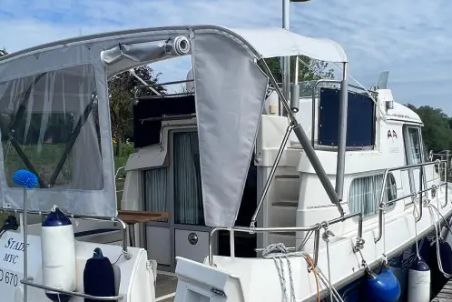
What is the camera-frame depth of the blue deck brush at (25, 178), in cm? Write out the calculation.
Opposite edges: (12, 176), (38, 182)
Physical size across the line of sight ~ 21.3 cm
Size in the image = sqrt((38 - 12)**2 + (182 - 176)**2) = 27 px
Focal length ~ 530 px
Depth = focal length * physical size / size in the image = 530 * 21.3 / 27 = 418.1 cm
